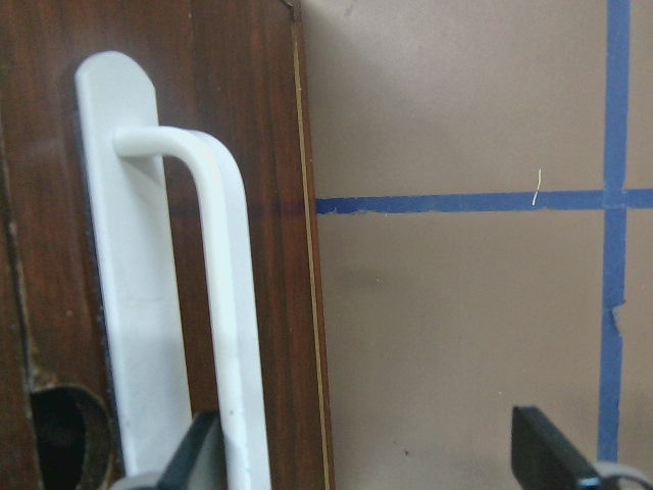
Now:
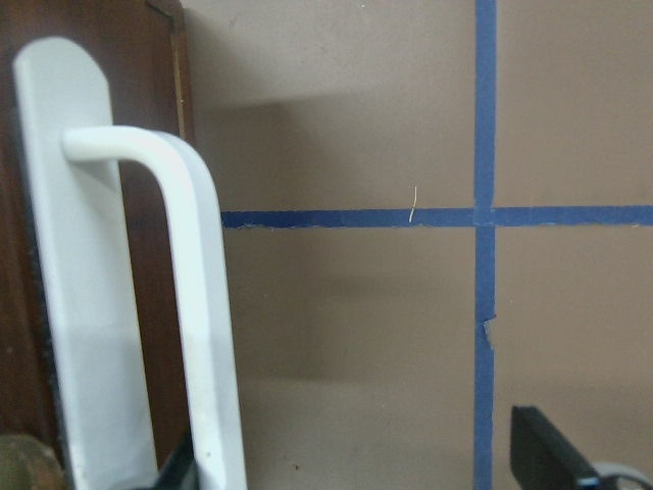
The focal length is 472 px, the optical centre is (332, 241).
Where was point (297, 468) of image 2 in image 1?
[407, 453]
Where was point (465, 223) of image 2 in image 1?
[594, 205]
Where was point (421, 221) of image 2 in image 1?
[546, 204]
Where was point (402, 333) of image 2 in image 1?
[522, 319]
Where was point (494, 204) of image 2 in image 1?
[625, 186]
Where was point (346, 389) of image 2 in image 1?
[460, 375]
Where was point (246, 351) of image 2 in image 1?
[356, 336]
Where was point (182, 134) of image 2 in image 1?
[299, 121]
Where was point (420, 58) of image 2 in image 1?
[547, 37]
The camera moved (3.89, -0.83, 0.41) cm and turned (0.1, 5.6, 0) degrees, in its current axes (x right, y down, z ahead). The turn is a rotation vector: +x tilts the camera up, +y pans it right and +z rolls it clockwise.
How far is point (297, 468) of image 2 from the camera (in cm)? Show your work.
Same point in image 1: (407, 453)
Lens distortion: small
With the camera's turn undone = (407, 453) rotated by (-0.1, -5.6, 0) degrees = (360, 452)
Parallax in x = 360 − 297 = 63 px
Pixels from centre = 360 − 332 = 28 px
Depth = (focal length × move right − pixels from centre × move ahead) / parallax = (472 × 3.89 − 28 × 0.41) / 63 = (1836.08 − 11.48) / 63 = 1824.6 / 63 = 29.0 cm
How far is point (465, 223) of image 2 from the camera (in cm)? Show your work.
Same point in image 1: (594, 205)
Lens distortion: small
With the camera's turn undone = (594, 205) rotated by (-0.1, -5.6, 0) degrees = (537, 208)
Parallax in x = 537 − 465 = 72 px
Pixels from centre = 537 − 332 = 205 px
Depth = (focal length × move right − pixels from centre × move ahead) / parallax = (472 × 3.89 − 205 × 0.41) / 72 = (1836.08 − 84.05) / 72 = 1752.03 / 72 = 24.3 cm
